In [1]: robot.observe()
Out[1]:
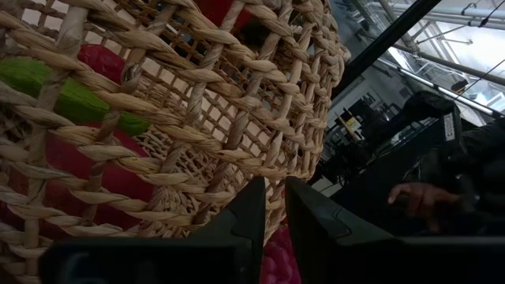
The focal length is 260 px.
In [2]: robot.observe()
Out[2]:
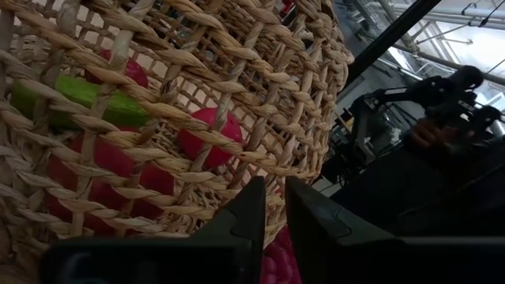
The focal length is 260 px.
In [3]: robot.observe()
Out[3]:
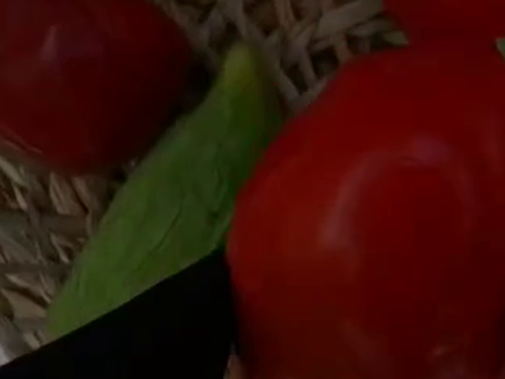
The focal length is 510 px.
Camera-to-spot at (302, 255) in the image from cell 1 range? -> About 8.1 centimeters
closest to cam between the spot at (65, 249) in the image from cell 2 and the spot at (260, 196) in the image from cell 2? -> The spot at (65, 249) in the image from cell 2
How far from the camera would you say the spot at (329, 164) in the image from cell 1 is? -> About 97.9 centimeters
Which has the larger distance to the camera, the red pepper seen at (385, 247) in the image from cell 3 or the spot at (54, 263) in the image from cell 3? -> The spot at (54, 263) in the image from cell 3
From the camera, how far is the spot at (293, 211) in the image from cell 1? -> About 9.0 centimeters
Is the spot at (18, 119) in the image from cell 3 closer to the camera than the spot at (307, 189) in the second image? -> Nope
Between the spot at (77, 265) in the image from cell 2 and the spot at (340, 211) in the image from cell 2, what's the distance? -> About 6.2 centimeters
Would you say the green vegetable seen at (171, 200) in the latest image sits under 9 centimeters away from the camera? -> Nope
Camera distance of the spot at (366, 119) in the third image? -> About 7.8 centimeters
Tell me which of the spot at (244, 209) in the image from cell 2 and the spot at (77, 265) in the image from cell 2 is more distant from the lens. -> The spot at (244, 209) in the image from cell 2
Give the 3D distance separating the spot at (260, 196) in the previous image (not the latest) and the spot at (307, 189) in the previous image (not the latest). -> About 1.8 centimeters
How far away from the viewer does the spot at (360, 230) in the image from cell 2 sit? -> About 6.1 centimeters
